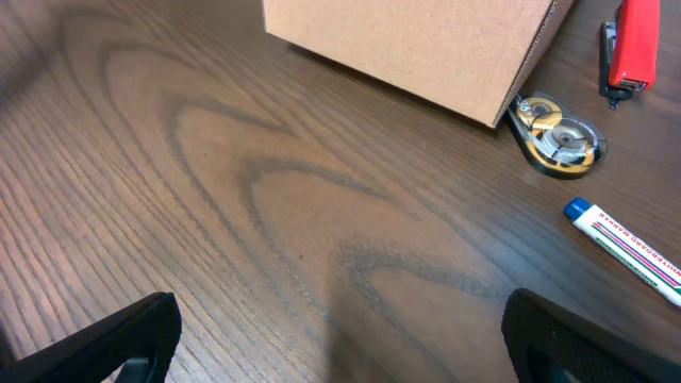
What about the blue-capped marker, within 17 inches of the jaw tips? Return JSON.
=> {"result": true}
